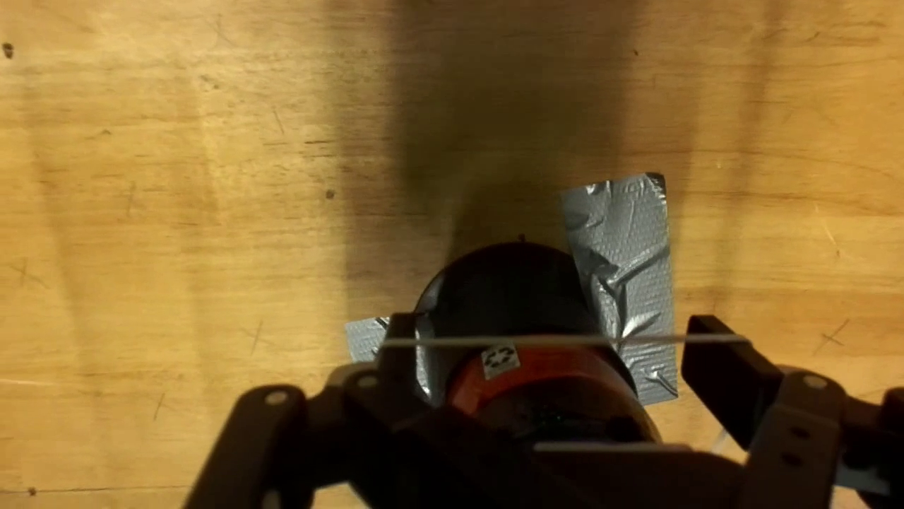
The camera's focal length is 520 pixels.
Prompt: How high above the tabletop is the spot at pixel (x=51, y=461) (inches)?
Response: It's 0.0 inches up.

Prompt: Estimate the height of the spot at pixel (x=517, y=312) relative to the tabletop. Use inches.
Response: Its height is 2.0 inches.

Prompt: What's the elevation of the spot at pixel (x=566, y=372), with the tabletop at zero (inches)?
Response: It's 3.7 inches up.

